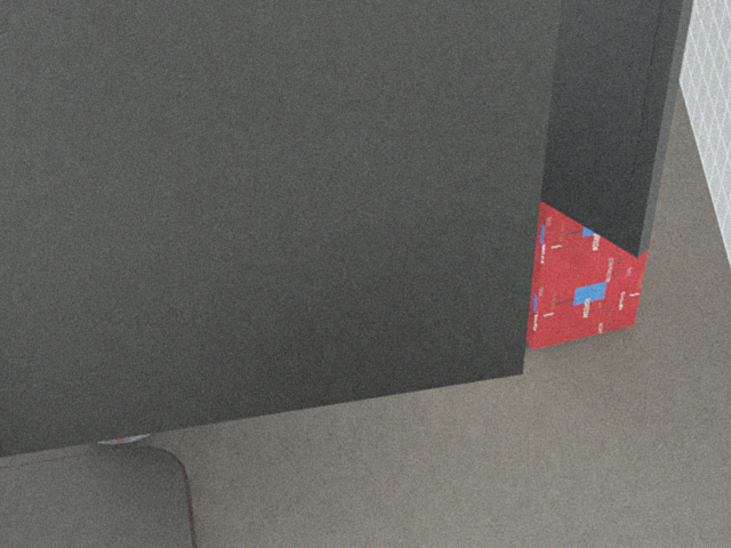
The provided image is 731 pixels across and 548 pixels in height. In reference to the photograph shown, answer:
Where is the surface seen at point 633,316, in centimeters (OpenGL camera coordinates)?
(15.1, -2.4, -76.0)

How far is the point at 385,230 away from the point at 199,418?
0.395 ft

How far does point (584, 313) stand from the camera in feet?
2.444

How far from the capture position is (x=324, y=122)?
1.519ft

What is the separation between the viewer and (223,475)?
69.6 cm

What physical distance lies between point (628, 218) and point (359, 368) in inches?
5.28

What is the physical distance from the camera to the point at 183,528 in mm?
662

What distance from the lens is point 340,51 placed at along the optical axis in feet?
1.456

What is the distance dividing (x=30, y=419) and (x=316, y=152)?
168 mm

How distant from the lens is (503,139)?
0.484 meters

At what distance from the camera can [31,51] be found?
0.422m

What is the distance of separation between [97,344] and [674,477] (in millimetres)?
323

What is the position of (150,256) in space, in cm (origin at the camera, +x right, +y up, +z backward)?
(-7.8, 0.6, -49.1)

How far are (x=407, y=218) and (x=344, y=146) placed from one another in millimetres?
44

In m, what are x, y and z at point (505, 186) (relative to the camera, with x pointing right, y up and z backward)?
(0.052, 0.032, -0.500)

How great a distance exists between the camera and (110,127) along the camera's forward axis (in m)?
0.448

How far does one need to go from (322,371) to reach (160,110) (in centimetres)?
15.0

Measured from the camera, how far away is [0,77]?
16.78 inches
